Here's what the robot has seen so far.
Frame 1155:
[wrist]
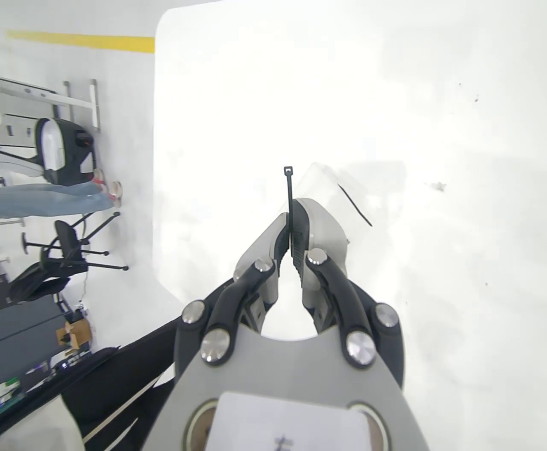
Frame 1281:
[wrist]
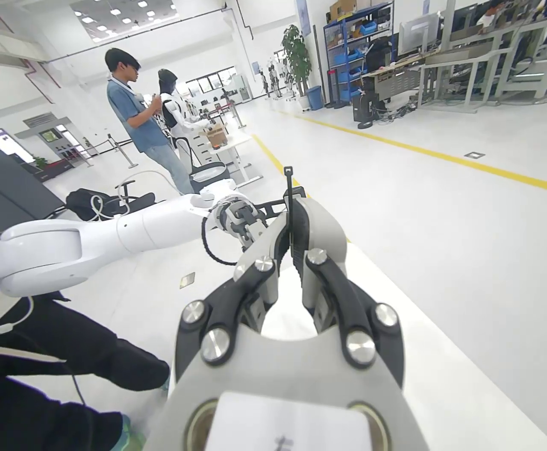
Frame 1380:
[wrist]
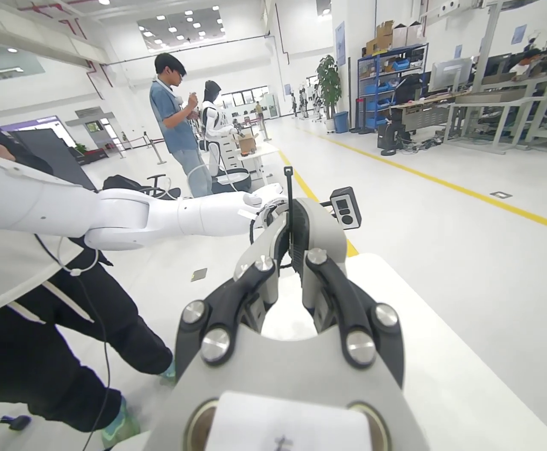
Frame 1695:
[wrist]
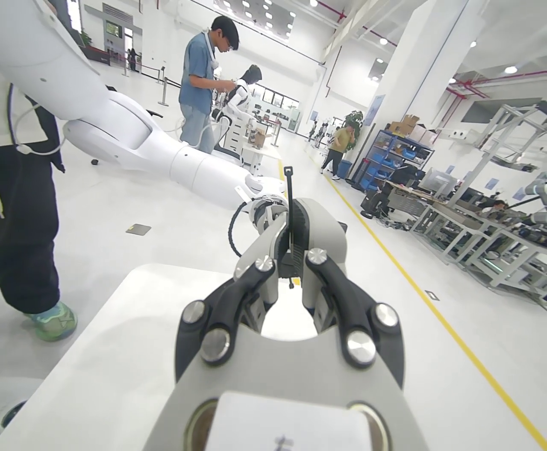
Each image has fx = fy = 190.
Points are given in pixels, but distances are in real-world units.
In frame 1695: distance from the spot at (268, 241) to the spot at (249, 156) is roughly 3429 millimeters
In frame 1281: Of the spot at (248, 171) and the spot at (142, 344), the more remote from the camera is the spot at (248, 171).
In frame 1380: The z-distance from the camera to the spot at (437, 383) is 359 millimeters.
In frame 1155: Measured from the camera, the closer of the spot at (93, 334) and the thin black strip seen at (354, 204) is the thin black strip seen at (354, 204).
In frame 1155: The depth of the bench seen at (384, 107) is 204 millimeters.
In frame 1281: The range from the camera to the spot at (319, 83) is 4576 millimeters.
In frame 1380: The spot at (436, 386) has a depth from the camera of 356 millimeters.
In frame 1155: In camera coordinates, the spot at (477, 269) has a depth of 188 millimeters.
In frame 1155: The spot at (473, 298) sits 193 millimeters from the camera.
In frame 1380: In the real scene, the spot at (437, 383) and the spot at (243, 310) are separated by 505 millimeters, point to point.
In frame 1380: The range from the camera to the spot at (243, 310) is 71 millimeters.
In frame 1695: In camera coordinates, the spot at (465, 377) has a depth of 1364 millimeters.
